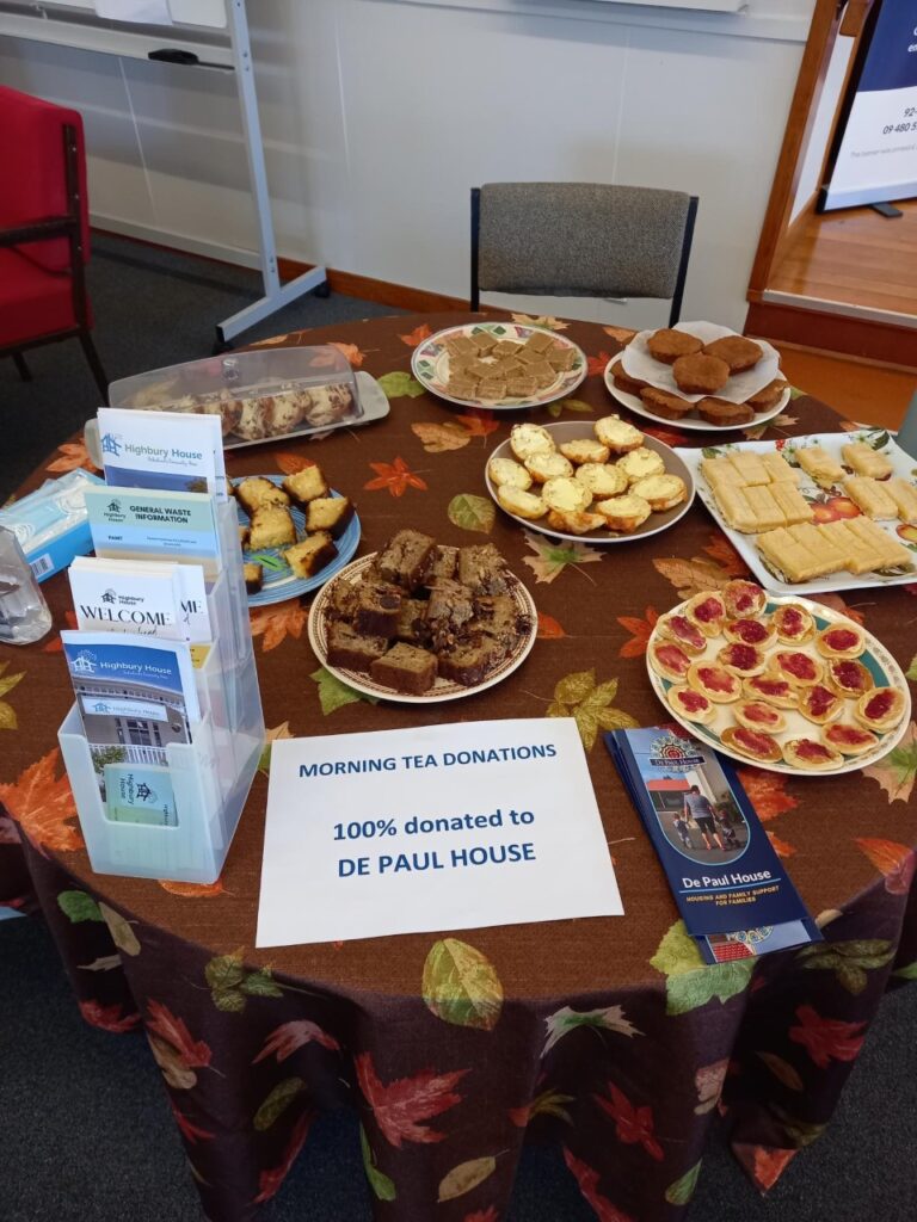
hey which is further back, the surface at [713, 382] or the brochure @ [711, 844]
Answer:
the surface at [713, 382]
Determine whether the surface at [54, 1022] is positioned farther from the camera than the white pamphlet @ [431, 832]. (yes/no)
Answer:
yes
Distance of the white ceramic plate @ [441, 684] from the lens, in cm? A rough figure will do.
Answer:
115 cm
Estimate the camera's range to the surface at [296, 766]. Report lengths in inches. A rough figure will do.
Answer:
43 in
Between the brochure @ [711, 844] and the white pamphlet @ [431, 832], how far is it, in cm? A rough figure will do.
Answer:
24 cm
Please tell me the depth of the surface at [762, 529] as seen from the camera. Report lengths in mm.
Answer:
1333 mm
